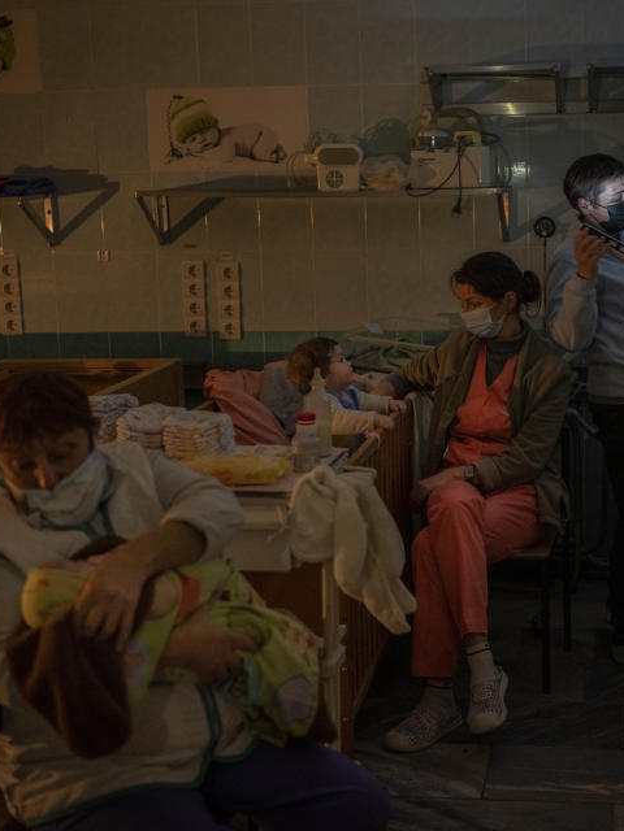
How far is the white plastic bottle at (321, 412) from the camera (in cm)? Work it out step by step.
Edges: (311, 379), (327, 455)
Actual span ≈ 19.3 cm
Span in the image = √((327 − 311)² + (455 − 379)²) = 78 px
Focal length ≈ 1300 px
Depth = focal length × actual span / span in the image = 1300 × 19.3 / 78 = 321.7 cm
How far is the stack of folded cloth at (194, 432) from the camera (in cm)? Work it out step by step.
Edges: (162, 435), (234, 435)
Actual span ≈ 17.0 cm
Span in the image = 234 − 162 = 72 px
Depth = focal length × actual span / span in the image = 1300 × 17.0 / 72 = 306.9 cm
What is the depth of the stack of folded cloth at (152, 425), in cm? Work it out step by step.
Edges: (122, 414), (183, 414)
Actual span ≈ 14.7 cm
Span in the image = 183 − 122 = 61 px
Depth = focal length × actual span / span in the image = 1300 × 14.7 / 61 = 313.3 cm
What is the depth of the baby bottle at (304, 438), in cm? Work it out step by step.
Edges: (303, 411), (309, 470)
Actual span ≈ 14.0 cm
Span in the image = √((309 − 303)² + (470 − 411)²) = 59 px
Depth = focal length × actual span / span in the image = 1300 × 14.0 / 59 = 308.5 cm
